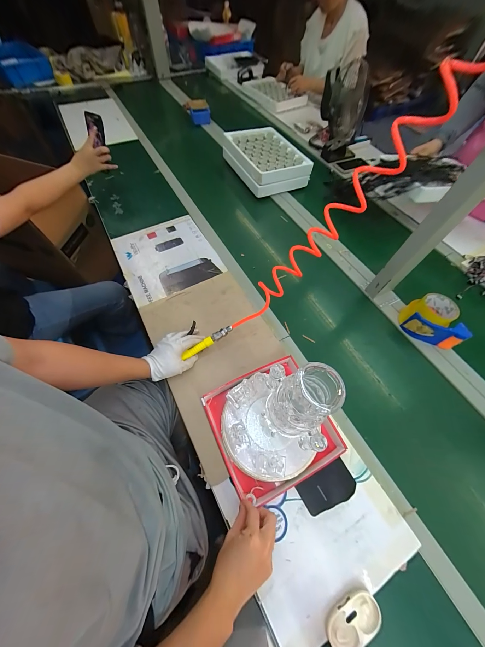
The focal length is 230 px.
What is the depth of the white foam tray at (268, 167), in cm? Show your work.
Edge pixels: (224, 132), (293, 190)
Physical size ~ 39.1 cm
Size in the image = sqrt((293 - 224)**2 + (190 - 132)**2) = 90 px
Distance from the camera = focal length * physical size / size in the image = 230 * 39.1 / 90 = 99.9 cm
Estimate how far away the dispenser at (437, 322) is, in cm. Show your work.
Edge pixels: (403, 332), (457, 305)
Physical size ~ 16.6 cm
Size in the image = sqrt((457 - 403)**2 + (332 - 305)**2) = 60 px
Distance from the camera = focal length * physical size / size in the image = 230 * 16.6 / 60 = 63.6 cm
